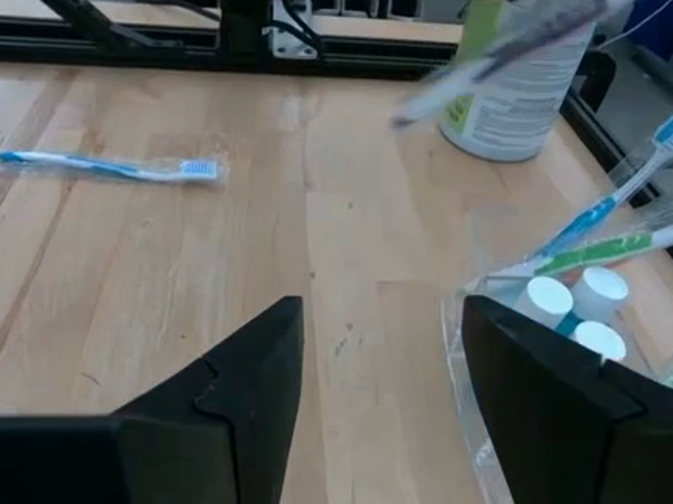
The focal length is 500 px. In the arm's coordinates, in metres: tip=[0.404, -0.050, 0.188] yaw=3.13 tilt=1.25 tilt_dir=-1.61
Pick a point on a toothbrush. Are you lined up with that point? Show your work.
Toothbrush: at (196, 171)
Going straight down, the gripper lands: below the picture
Gap right in the picture ≈ -0.113 m
Gap up in the picture ≈ 0.282 m
Picture right, in the arm's axes = (cos(yaw), sin(yaw)) = (cos(3.13), sin(3.13)) = (-1.000, 0.012)
Picture up, in the arm's axes = (-sin(yaw), cos(yaw)) = (-0.012, -1.000)
Move = gap right × picture right + gap up × picture up = -0.113 × (-1.000, 0.012) + 0.282 × (-0.012, -1.000) = (0.110, -0.283) m
Goal = tip + move = (0.404, -0.050) + (0.110, -0.283) = (0.514, -0.333) m
Distance to move = √(0.110² + (-0.283)²) = 0.304 m
Lined up (within 0.02 m)? 0.304 ≥ 0.02, so no
